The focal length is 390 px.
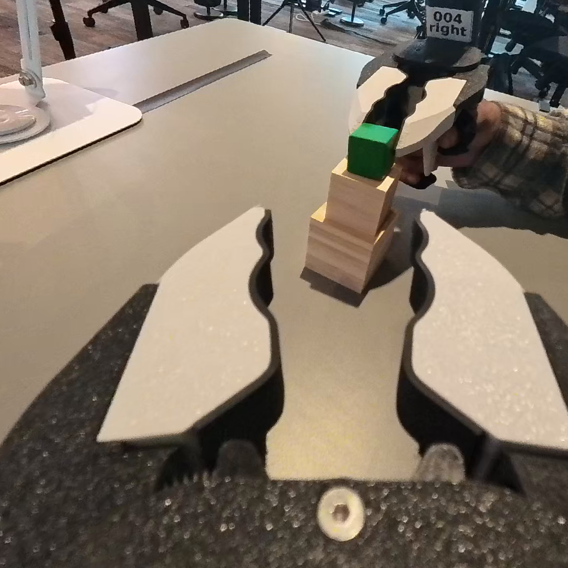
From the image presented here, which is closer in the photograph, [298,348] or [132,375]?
[132,375]

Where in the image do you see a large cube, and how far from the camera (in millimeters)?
(346, 249), 276 millimeters

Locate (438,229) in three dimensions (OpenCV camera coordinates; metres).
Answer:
(0.045, -0.016, 0.107)

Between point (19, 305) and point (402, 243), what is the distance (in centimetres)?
28.0

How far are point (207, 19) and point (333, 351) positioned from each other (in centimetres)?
377.9

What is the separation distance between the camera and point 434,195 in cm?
39.1

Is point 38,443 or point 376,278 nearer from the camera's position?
point 38,443

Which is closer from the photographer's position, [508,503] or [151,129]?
[508,503]

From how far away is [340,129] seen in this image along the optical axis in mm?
483

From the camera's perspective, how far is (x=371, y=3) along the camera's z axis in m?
4.321

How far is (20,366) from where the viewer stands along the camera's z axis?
0.832 ft

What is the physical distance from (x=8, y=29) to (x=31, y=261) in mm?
3242

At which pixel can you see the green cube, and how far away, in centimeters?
[371, 150], 23.0 centimeters

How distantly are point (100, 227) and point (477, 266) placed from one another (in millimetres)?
310

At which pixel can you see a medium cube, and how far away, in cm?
[361,198], 24.9 cm

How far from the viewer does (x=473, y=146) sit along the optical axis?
1.055 ft

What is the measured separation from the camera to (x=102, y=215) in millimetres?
345

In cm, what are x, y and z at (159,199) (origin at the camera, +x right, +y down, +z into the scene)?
(-10.6, -7.7, 36.4)

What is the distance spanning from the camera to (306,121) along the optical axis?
0.488 metres

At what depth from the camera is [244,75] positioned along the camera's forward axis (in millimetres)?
578

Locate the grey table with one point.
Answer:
[131,231]
